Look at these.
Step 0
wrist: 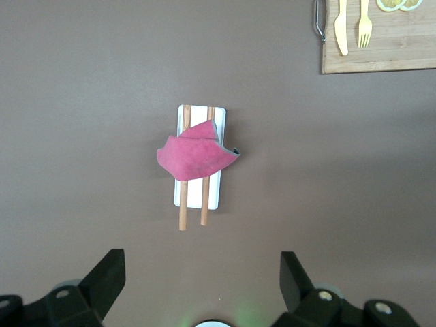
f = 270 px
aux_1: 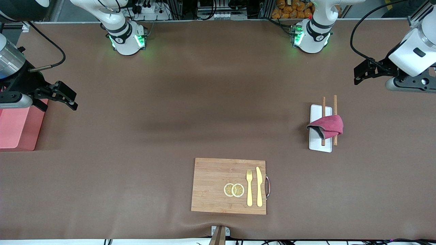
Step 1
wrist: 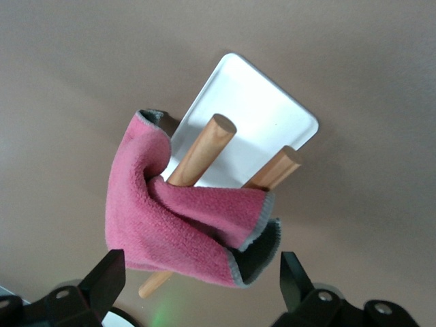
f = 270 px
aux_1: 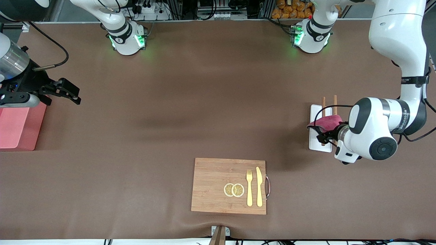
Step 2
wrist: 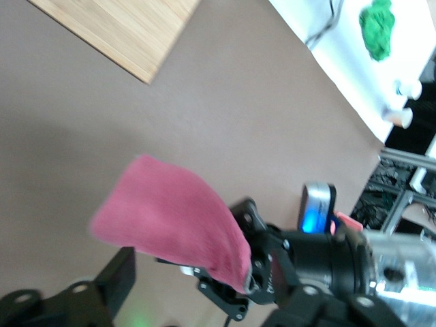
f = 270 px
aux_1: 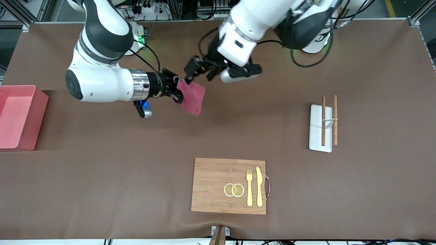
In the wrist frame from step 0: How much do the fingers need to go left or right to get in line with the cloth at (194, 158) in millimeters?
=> 36 to the left
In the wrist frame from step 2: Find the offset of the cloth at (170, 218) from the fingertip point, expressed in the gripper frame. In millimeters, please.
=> 26 to the left, 21 up and 33 forward
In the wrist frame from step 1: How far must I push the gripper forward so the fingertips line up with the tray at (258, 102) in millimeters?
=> 88
